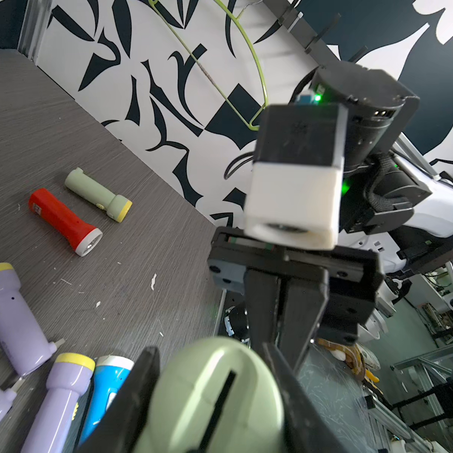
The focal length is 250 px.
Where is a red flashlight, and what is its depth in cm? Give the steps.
Location: (83, 236)
Opposite edges: (35, 191), (93, 246)
Apparent size = sqrt((93 - 35)^2 + (246 - 191)^2) = 80 px
True size: about 12.2 cm
Depth = focal length * true size / apparent size = 250 * 12.2 / 80 = 38.1 cm
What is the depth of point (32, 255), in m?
0.375
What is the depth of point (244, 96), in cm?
62.6
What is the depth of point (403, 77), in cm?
53.7
